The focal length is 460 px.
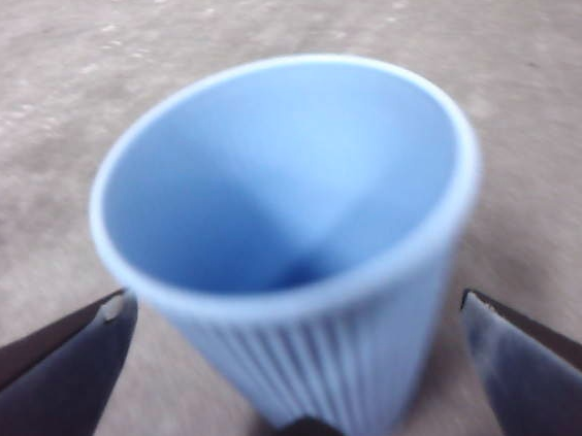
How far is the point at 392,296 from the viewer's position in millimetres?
80

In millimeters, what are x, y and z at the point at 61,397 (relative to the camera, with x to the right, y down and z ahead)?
(-46, 36, 96)

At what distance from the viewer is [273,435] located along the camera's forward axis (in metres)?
0.163

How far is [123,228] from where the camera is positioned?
0.336 feet

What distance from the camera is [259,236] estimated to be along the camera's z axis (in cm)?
14.6

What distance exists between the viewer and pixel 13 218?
0.272 metres

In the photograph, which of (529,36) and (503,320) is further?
(529,36)

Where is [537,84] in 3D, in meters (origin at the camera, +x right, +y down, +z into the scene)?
(0.147, -0.080, 0.275)

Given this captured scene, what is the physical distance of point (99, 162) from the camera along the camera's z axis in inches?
11.68

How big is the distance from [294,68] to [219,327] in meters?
0.074

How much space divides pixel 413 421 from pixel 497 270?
0.073 metres

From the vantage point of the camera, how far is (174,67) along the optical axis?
0.376 meters

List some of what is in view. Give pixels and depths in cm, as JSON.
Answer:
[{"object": "cup", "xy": [303, 273], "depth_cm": 15.8}]

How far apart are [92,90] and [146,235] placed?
309 millimetres

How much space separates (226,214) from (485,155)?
164mm

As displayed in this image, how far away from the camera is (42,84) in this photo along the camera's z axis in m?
0.395

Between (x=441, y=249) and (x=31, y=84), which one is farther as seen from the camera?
(x=31, y=84)

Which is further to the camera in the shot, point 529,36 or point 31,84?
point 31,84
